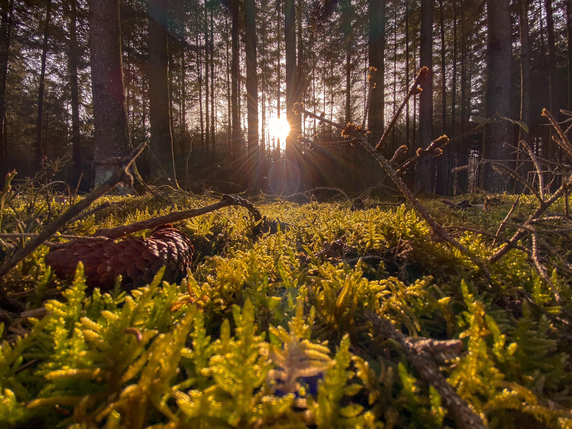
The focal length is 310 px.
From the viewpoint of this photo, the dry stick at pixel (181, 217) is 24.9cm away.
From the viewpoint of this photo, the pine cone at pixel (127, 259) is 23.2cm away.
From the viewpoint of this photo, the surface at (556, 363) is 20.4cm away.
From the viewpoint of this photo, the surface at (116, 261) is 23.1cm away.
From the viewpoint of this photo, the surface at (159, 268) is 23.7cm away.
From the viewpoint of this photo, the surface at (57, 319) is 20.2cm away.
